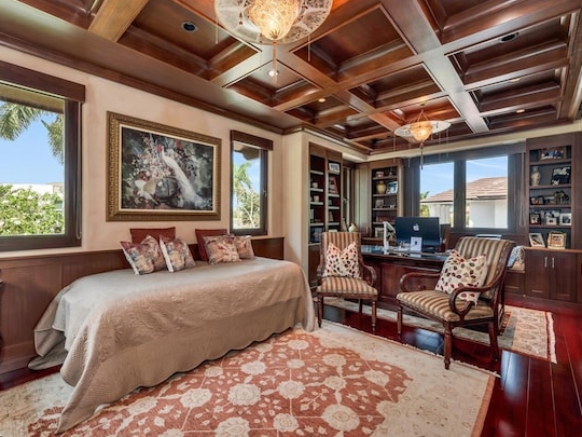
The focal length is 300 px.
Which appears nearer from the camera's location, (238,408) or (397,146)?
(238,408)

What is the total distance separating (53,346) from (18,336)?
0.28 m

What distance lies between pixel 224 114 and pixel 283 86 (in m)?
0.94

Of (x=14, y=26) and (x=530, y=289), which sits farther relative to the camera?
(x=530, y=289)

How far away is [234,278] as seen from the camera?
279cm

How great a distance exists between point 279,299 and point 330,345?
68 centimetres

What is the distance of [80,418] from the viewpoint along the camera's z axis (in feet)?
5.81

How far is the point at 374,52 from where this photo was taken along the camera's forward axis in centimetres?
309

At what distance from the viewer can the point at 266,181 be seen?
494cm

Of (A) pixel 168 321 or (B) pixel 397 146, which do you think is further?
(B) pixel 397 146

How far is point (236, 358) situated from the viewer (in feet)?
8.82

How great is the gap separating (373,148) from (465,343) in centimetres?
454

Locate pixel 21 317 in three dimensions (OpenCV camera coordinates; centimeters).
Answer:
(-235, 86, 242)

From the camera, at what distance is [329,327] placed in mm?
3499

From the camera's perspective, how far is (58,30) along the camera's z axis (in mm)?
2355

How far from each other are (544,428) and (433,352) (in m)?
1.03

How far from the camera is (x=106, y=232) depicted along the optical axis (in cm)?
300

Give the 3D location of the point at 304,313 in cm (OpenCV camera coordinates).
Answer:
(15, 110, 347)

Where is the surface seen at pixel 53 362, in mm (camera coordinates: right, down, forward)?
(-2107, 1270, 2487)

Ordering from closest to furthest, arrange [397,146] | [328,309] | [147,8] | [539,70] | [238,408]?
1. [238,408]
2. [147,8]
3. [539,70]
4. [328,309]
5. [397,146]

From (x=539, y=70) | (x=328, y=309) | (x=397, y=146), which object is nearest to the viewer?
(x=539, y=70)

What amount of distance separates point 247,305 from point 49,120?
102 inches

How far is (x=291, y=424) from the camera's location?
1.85 m
